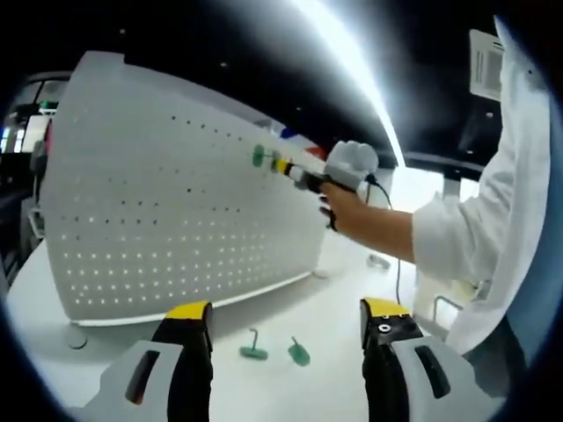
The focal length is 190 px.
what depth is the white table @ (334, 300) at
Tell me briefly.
45.6 centimetres.
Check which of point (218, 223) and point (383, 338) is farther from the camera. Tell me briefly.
Looks like point (218, 223).
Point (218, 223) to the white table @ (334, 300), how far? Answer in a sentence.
It's about 36.1 centimetres.
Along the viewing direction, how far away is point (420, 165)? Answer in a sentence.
I'd say 395.4 centimetres.
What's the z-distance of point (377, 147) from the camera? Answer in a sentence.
The camera is 408.6 centimetres from point (377, 147).
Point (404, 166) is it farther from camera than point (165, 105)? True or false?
True
